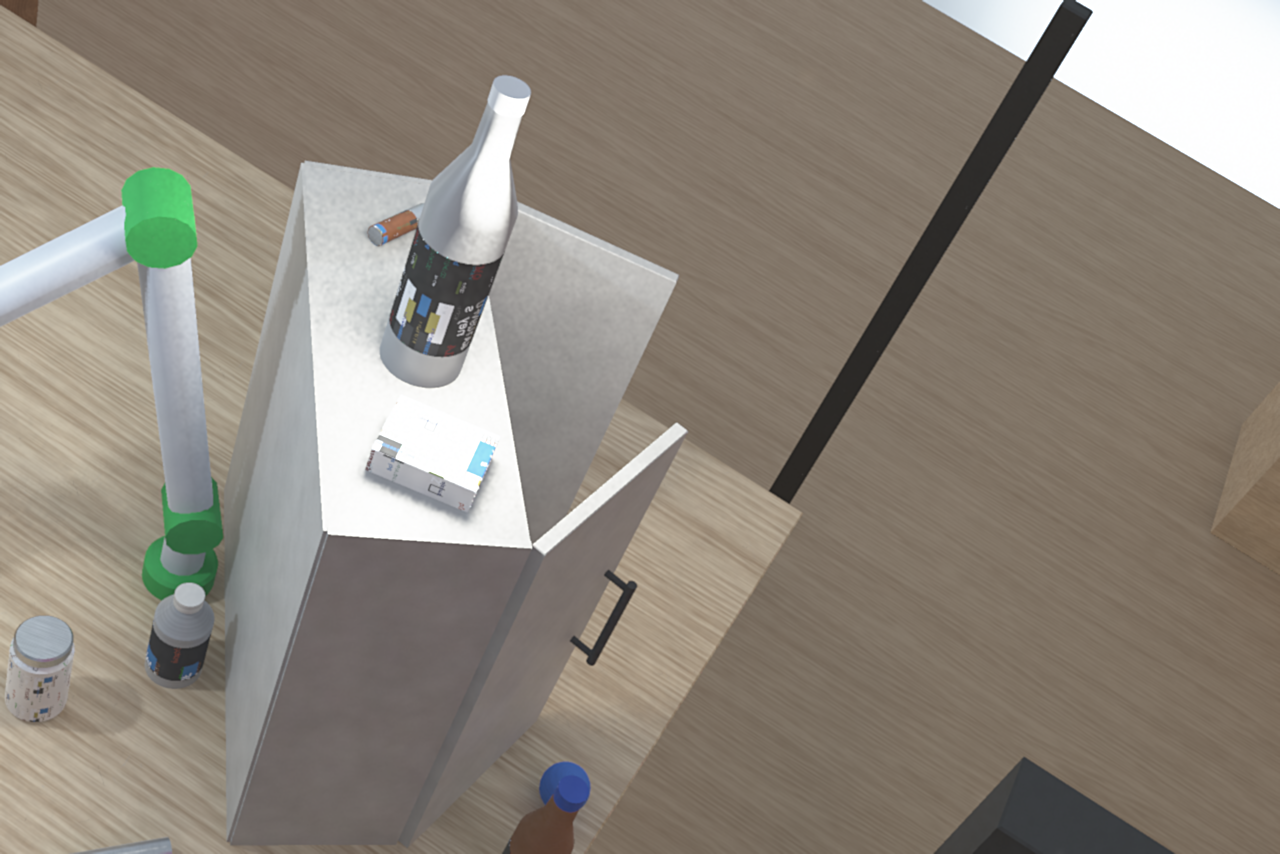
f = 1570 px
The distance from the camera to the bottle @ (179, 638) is 1.6 m.
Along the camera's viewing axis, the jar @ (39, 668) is 1.5 m out.
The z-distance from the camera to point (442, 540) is 1.3 m.
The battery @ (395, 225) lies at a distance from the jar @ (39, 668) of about 0.6 m.
